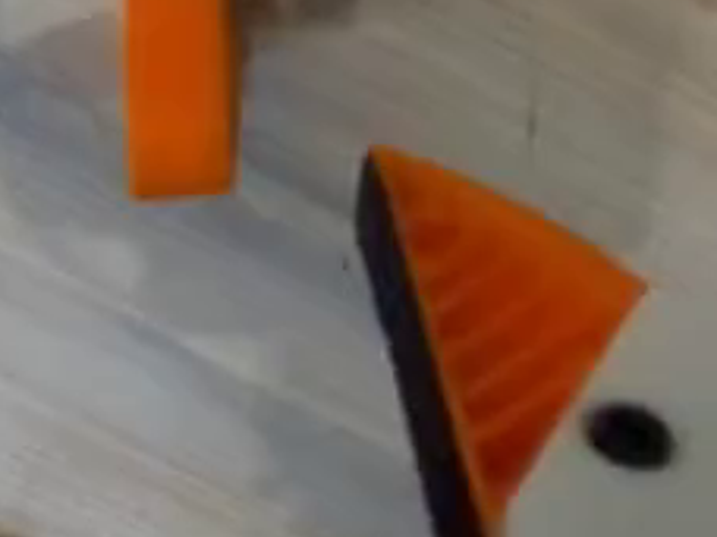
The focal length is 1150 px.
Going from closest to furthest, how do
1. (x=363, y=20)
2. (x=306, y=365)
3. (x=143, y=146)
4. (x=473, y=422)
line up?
(x=473, y=422)
(x=143, y=146)
(x=363, y=20)
(x=306, y=365)

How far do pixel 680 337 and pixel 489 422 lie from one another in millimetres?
32

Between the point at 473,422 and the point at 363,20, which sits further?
the point at 363,20

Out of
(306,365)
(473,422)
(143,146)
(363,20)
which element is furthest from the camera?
(306,365)

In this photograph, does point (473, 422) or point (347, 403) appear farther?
point (347, 403)

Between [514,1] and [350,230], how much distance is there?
0.239 feet

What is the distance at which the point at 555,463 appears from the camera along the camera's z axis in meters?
0.15

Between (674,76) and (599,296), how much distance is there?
5.83 inches

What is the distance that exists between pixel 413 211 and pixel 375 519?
0.612 ft

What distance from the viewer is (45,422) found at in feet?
1.09

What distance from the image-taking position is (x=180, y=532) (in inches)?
13.82

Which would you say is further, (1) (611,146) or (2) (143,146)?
(1) (611,146)

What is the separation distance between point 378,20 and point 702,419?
6.44 inches

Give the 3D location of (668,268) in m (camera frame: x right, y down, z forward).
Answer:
(0.080, -0.001, 0.330)

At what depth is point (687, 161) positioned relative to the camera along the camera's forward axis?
0.32m

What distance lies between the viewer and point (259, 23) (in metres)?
0.29

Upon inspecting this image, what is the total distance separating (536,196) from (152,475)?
0.446 feet

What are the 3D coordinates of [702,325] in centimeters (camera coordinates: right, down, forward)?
(4.7, 0.7, 17.6)

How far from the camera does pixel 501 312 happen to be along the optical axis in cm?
17.5

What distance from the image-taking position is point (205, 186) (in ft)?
0.70

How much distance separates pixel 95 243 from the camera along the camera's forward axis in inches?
12.32

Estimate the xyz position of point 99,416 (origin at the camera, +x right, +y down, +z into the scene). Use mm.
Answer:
(-75, 44, 334)

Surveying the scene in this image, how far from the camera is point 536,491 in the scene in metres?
0.15
